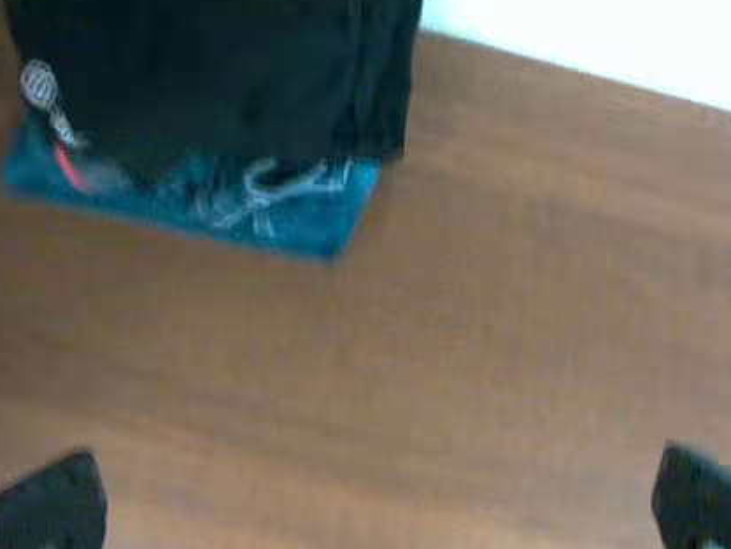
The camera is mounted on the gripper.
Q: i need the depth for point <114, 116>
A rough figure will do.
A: 37 centimeters
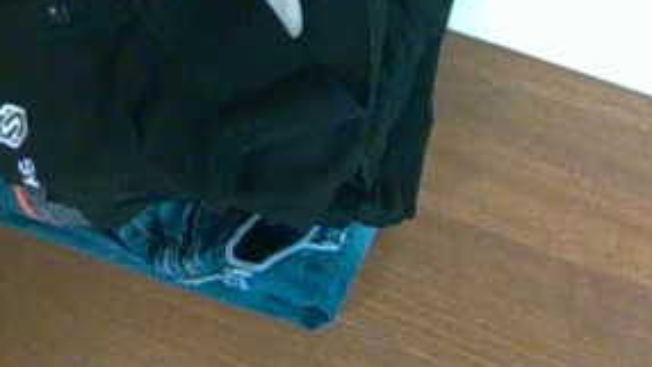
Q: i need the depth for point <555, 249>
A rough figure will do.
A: 54 centimeters
